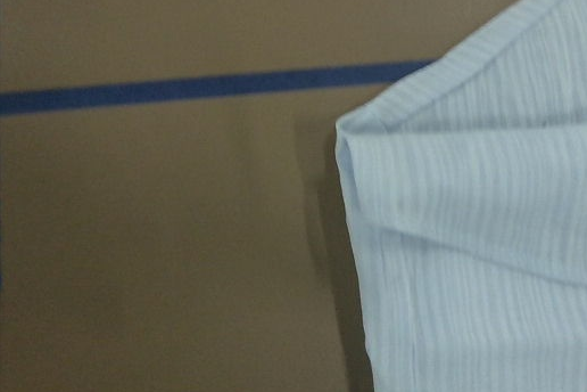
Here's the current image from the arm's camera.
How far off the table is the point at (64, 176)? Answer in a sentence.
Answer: It's 0.0 inches up.
